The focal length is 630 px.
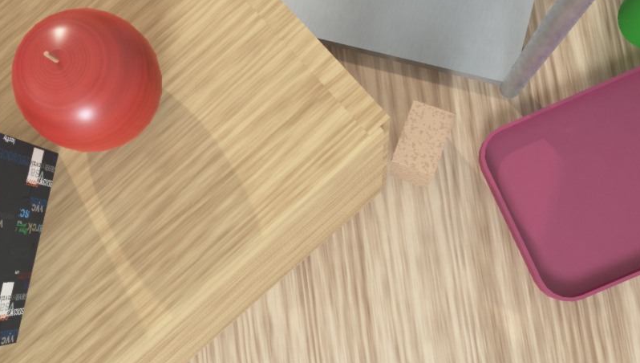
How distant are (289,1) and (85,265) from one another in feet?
1.352

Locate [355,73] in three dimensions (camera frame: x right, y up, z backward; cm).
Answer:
(3.9, 11.8, -68.7)

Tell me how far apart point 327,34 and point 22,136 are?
37.1 centimetres

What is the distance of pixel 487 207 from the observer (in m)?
0.654

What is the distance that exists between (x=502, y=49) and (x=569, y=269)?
236mm

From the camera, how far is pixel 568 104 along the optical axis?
2.158 feet

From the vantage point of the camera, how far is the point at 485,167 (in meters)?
0.642

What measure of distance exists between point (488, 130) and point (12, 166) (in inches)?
18.72

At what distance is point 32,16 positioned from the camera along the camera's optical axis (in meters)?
0.401

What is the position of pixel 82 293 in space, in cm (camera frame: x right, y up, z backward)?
(-14.2, -6.7, -37.4)

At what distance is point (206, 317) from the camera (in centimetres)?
47.9

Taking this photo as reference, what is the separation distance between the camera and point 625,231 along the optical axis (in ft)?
2.085

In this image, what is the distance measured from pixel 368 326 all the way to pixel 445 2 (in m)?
0.350

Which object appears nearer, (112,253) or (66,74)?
(66,74)

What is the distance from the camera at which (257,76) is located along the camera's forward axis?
382 millimetres

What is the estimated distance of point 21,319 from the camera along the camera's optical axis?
0.374 metres

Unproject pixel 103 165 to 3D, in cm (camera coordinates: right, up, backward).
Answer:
(-13.2, 1.0, -38.3)

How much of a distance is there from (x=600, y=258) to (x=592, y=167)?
0.306ft

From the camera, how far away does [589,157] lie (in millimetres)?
649
